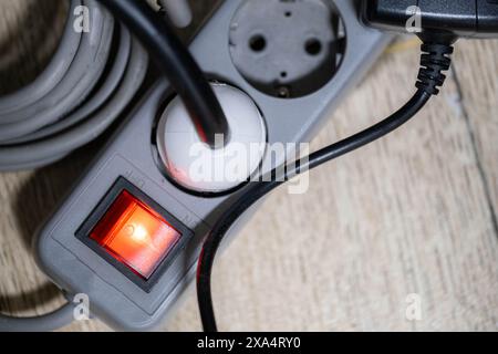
**Straight-line distance, the red glowing light at (135,235) to the black power cable at (317,159)? (in cm)**
6.8

**distance from camera to the red glowing light? (in cm)**
36.5

**If you stretched a string from the spot at pixel (408,221) straight to the white plug at (226,152), how long would it be? (in cm)**
9.1

**which is deeper the white plug or the spot at pixel (394,186)**
spot at pixel (394,186)

**From the camera, how far is the spot at pixel (373,236)? (in cm)**
40.6

**From where this photo was taken, how far away is the black power cable at (317,159)? (in cm)**
35.4

